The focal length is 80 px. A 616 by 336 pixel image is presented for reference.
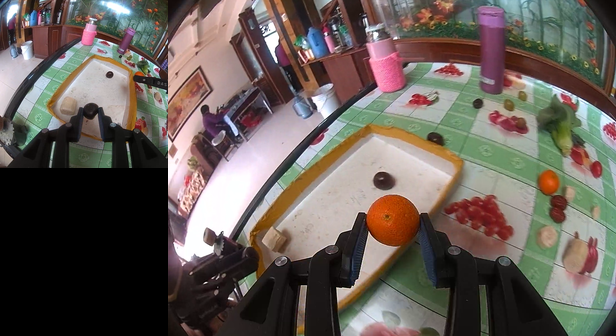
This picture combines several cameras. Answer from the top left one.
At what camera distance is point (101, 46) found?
524 millimetres

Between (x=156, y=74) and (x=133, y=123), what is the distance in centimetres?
69.5

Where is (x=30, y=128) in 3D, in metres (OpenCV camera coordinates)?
(-0.127, 0.098, 0.132)

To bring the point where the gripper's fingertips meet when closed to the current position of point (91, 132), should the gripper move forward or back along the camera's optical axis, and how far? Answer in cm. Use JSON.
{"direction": "forward", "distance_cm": 2.6}

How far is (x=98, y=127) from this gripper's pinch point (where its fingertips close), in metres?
0.072

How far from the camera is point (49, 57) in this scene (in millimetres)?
306

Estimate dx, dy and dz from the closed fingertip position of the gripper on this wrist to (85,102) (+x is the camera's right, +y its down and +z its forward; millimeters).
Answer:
(-6, 6, 78)

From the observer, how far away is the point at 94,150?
0.128 m

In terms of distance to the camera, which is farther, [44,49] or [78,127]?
[44,49]

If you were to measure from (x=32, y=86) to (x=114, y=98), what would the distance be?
25.9 cm

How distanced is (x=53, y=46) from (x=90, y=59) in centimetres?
134.2

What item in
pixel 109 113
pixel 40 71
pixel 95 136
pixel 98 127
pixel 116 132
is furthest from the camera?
pixel 40 71

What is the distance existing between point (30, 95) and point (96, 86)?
0.204 metres

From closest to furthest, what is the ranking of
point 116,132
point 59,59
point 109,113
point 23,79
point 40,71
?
point 116,132
point 109,113
point 40,71
point 59,59
point 23,79

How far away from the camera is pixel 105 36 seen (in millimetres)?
1084

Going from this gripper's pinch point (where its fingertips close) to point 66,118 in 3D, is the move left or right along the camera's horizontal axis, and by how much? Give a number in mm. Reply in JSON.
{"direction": "left", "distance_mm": 52}

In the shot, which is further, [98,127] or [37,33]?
[37,33]

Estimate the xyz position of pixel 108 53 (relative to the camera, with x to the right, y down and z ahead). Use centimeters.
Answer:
(15.3, -19.3, 45.6)

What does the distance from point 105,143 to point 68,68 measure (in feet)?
0.860

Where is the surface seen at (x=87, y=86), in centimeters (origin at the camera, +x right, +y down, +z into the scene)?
(1.0, 0.7, 24.4)

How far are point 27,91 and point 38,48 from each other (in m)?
1.567

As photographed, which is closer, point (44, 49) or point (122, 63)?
point (122, 63)

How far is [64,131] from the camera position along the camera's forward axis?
0.216 feet

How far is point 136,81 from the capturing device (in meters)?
0.178

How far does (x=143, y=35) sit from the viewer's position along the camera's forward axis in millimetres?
908

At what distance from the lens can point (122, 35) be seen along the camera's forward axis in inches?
40.53

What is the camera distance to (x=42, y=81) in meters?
0.223
